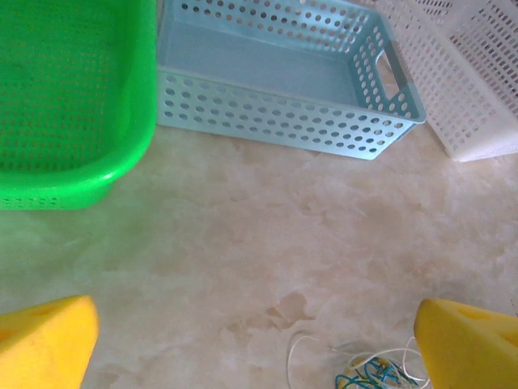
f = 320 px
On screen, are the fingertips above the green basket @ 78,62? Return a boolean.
False
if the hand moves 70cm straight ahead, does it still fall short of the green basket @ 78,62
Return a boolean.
False
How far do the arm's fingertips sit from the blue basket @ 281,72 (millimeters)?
399mm
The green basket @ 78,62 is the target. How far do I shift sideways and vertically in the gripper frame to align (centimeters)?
19.5cm to the left, then 5.3cm up
